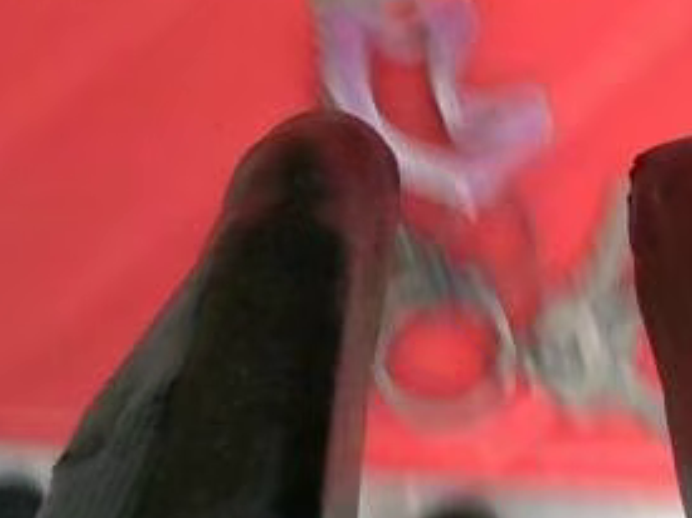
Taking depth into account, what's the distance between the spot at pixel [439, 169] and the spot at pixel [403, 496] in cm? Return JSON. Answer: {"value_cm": 45.9}
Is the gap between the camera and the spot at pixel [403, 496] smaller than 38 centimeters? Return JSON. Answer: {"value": false}
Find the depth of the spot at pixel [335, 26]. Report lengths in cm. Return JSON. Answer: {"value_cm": 25.4}
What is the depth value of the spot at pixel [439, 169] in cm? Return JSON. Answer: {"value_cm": 24.3}
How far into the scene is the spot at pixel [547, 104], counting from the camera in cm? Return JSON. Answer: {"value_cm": 24.3}
